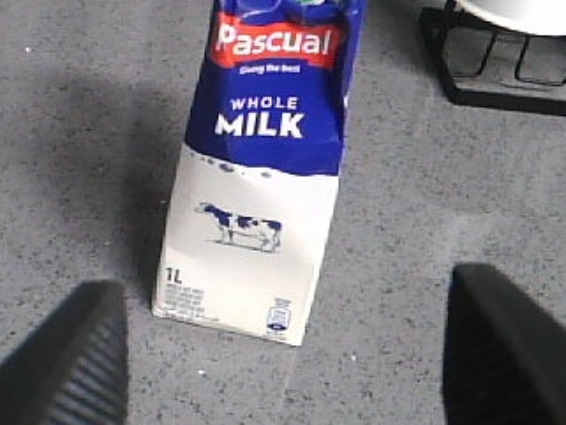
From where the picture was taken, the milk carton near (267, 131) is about thirty-five centimetres away.
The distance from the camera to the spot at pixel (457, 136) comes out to sixty-one centimetres.
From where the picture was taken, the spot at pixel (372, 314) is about forty-six centimetres away.
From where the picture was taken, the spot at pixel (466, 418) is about eleven centimetres away.
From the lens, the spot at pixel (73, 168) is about fifty-one centimetres away.
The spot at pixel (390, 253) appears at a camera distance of fifty centimetres.
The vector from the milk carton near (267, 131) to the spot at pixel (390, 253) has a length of seventeen centimetres.
